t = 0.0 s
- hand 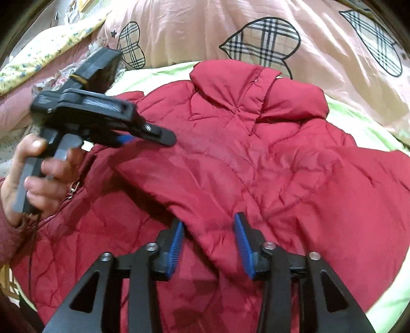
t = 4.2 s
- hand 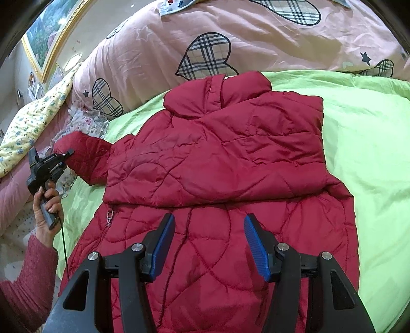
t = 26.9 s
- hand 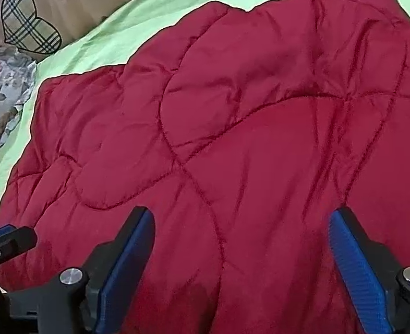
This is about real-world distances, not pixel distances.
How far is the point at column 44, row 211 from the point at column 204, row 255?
roughly 16.9 cm
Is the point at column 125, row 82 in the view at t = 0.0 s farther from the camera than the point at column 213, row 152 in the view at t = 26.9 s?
yes
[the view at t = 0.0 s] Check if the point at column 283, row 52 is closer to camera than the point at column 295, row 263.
no
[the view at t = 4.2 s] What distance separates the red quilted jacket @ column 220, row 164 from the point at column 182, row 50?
roughly 35.9 cm
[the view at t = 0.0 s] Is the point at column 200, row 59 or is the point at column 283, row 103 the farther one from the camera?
the point at column 200, row 59
